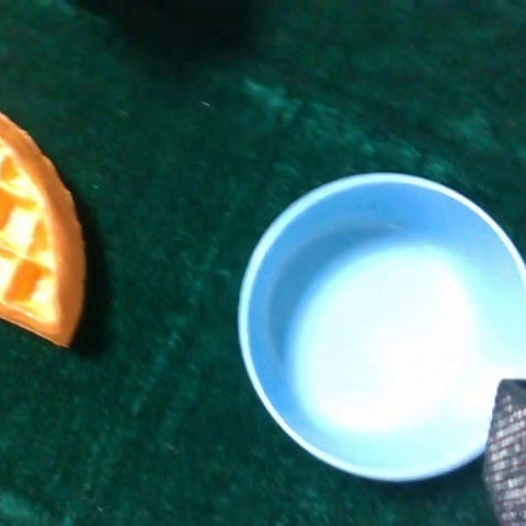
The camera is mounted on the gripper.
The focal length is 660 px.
How much do the fingers need to go left or right to get in line with the bowl at <248, 318>?
Answer: 0.011 m right
Along the approach vector, what's the offset from the TCP to the bowl at <248, 318>?
[a] 0.135 m [b] 0.084 m
Answer: a
